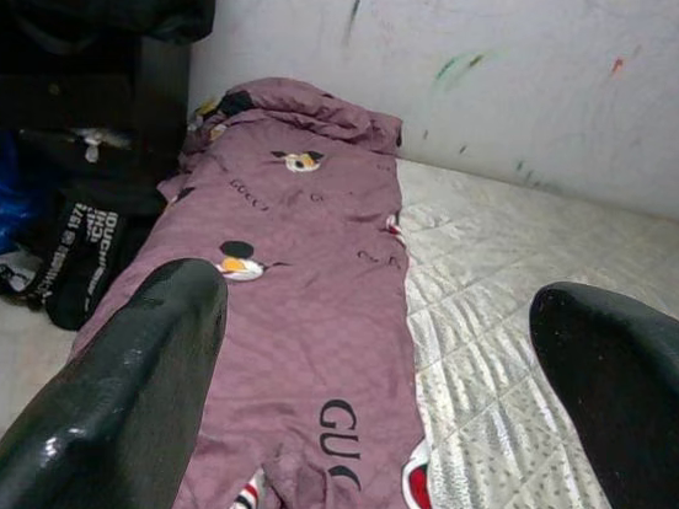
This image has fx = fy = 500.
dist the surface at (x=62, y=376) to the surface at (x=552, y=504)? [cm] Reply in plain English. Best guess: 62.9 cm.
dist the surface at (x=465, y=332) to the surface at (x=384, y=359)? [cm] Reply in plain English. Best guess: 20.2 cm.
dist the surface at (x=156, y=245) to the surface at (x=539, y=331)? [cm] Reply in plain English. Best guess: 80.0 cm.
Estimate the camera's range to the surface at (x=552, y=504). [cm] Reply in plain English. 55.8 cm, roughly.
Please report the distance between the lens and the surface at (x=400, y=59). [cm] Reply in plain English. Looks like 137.2 cm.
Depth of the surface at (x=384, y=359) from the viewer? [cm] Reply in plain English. The depth is 66.6 cm.
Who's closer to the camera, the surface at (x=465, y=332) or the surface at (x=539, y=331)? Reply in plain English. The surface at (x=539, y=331) is nearer the lens.
